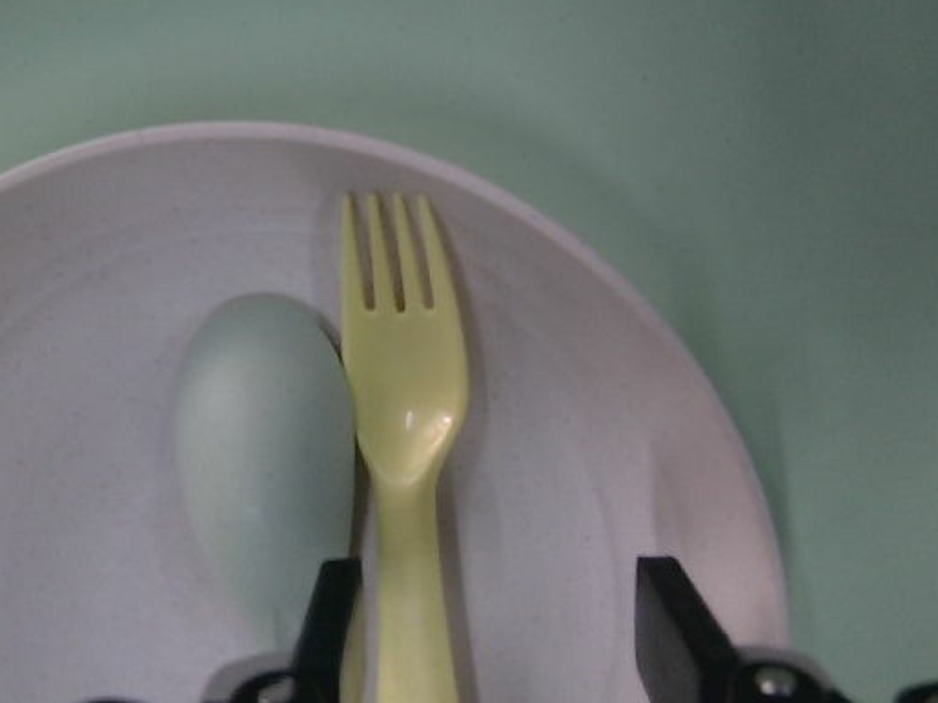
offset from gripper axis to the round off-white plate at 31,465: Left by 10 cm; up by 2 cm.
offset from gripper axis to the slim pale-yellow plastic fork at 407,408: Left by 2 cm; up by 4 cm.
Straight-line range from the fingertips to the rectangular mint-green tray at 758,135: 11 cm.
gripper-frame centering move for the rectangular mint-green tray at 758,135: Right by 5 cm; up by 9 cm.
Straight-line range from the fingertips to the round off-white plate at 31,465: 10 cm.
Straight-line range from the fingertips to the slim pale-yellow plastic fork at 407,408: 4 cm.
